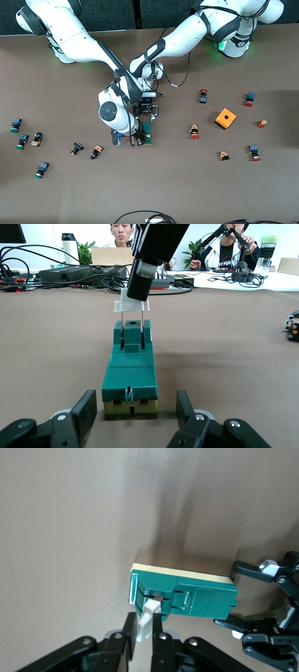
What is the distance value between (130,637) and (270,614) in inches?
7.90

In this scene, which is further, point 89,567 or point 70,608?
point 70,608

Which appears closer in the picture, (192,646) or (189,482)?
(192,646)

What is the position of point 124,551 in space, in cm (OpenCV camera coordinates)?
(-3.1, -1.0, 21.2)

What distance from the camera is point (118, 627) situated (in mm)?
262

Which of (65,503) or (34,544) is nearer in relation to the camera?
(65,503)

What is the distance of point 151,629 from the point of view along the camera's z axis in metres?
0.162

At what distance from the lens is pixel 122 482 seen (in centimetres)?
18.1

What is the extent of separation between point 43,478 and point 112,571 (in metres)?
0.124

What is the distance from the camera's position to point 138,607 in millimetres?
195

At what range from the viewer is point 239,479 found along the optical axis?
17.3 centimetres

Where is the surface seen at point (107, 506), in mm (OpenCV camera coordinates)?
(-46, -58, 192)

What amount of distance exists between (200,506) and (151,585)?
9.6cm

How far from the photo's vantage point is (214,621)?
219mm

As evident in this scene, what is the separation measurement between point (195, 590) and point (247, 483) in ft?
0.389

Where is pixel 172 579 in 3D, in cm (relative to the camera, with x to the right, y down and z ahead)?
(2.4, 2.0, 19.6)

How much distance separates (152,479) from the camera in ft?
0.586

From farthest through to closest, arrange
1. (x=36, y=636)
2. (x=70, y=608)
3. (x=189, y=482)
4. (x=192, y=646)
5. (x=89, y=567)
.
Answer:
1. (x=36, y=636)
2. (x=70, y=608)
3. (x=89, y=567)
4. (x=189, y=482)
5. (x=192, y=646)

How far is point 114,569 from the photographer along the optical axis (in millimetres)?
223

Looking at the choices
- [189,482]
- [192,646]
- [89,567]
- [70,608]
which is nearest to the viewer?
[192,646]

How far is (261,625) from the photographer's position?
0.217 metres

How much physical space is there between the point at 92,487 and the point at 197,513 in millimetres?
113

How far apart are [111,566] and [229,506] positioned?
148mm
